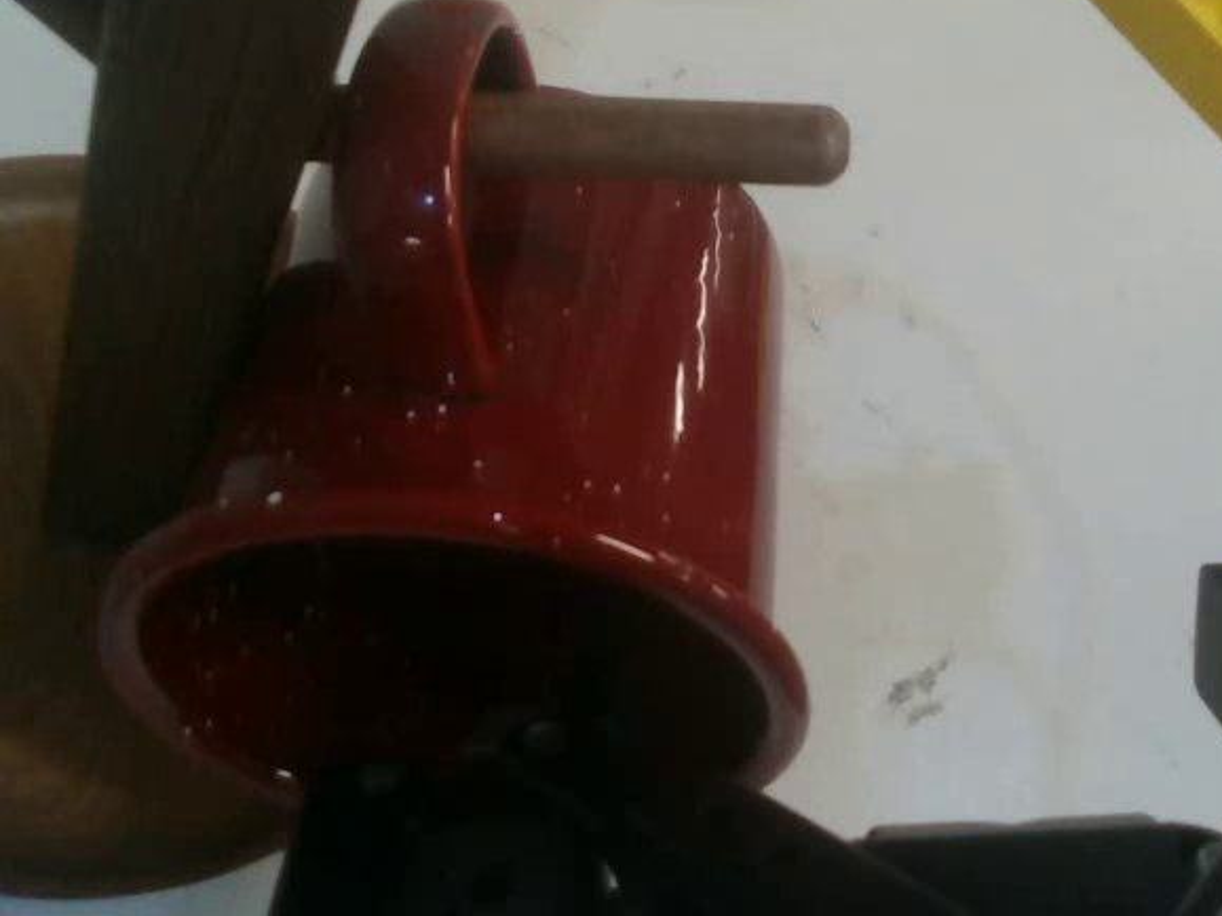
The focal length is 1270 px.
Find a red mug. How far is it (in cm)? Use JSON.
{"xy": [480, 513], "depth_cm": 14.5}
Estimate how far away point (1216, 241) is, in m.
0.485
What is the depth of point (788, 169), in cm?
14.7
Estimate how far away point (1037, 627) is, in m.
0.356
